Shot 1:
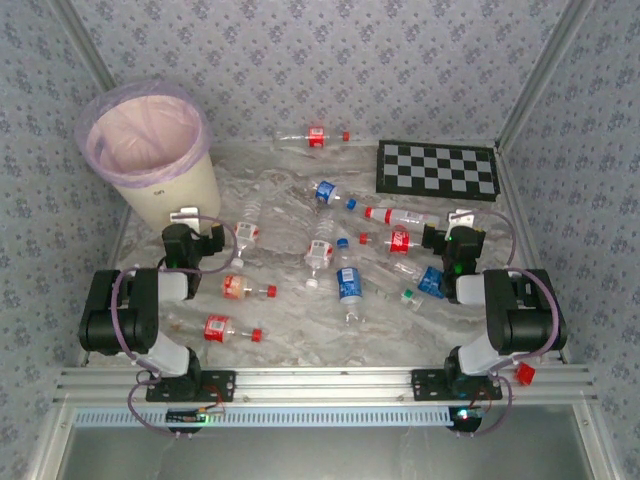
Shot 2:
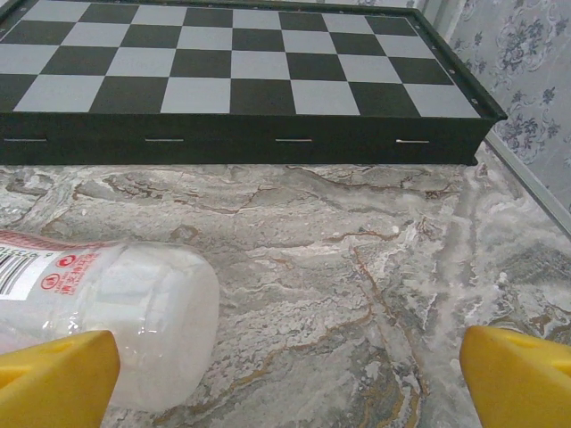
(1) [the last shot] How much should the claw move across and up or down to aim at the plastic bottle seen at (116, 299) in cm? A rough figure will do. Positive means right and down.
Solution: -5, -1
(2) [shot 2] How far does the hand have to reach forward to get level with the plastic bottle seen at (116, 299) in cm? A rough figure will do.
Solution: 1
